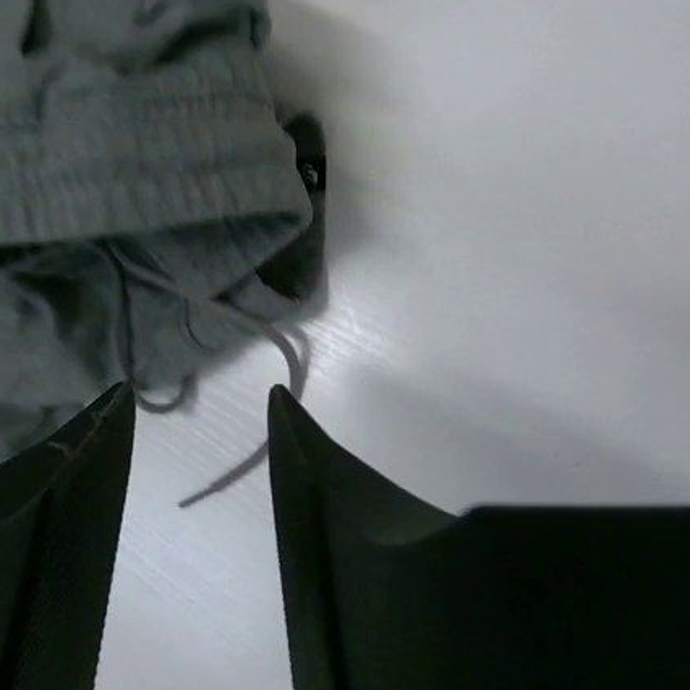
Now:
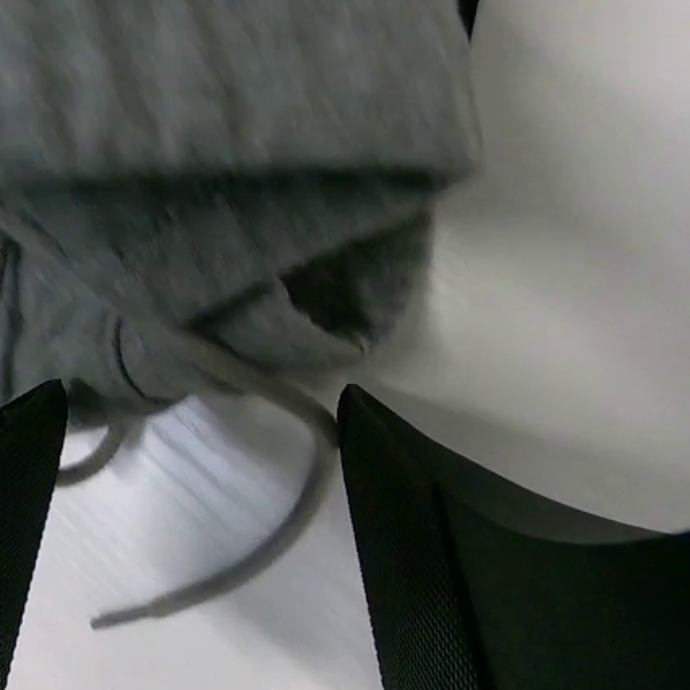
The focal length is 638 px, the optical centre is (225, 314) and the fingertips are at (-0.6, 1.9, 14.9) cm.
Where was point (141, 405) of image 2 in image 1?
[205, 353]
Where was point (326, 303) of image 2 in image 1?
[280, 282]
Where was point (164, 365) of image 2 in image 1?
[212, 327]
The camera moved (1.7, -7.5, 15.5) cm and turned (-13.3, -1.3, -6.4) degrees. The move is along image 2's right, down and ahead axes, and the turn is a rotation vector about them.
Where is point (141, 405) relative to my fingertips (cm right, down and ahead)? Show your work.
Match in image 1: (205, 353)
Lens distortion: small
Corrected for the turn = (205, 353) rotated by (13.3, 1.3, 6.4) degrees = (223, 202)
Disparity in y = 202 - 405 = -203 px
Pixels from centre = 202 - 314 = -112 px
Depth = (focal length * move down - pixels from centre * move ahead) / disparity = (638 * (-7.5) - (-112) * 15.5) / (-203) = (-4785 - (-1736)) / (-203) = -3049 / (-203) = 15.0 cm
Right of the camera = (x - centre x) * depth / focal length = (141 - 225) * 15.0 / 638 = -2.0 cm
Down from the camera = (y - centre y) * depth / focal length = (405 - 314) * 15.0 / 638 = 2.1 cm
From the fingertips = (right, down, depth) - fingertips = (-2.0, 2.1, 15.0) - (-0.6, 1.9, 14.9) = (-1.4, 0.2, 0.1) cm
Would closing now pinch that exact spot? yes
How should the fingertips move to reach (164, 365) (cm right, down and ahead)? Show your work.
Match in image 1: (212, 327)
Lens distortion: small
Corrected for the turn = (212, 327) rotated by (13.3, 1.3, 6.4) degrees = (233, 176)
Disparity in y = 176 - 365 = -189 px
Pixels from centre = 176 - 314 = -138 px
Depth = (focal length * move down - pixels from centre * move ahead) / disparity = (638 * (-7.5) - (-138) * 15.5) / (-189) = (-4785 - (-2139)) / (-189) = -2646 / (-189) = 14.0 cm
Right of the camera = (x - centre x) * depth / focal length = (164 - 225) * 14.0 / 638 = -1.3 cm
Down from the camera = (y - centre y) * depth / focal length = (365 - 314) * 14.0 / 638 = 1.1 cm
From the fingertips = (right, down, depth) - fingertips = (-1.3, 1.1, 14.0) - (-0.6, 1.9, 14.9) = (-0.7, -0.8, -0.9) cm
Would closing now pinch that exact spot? maybe
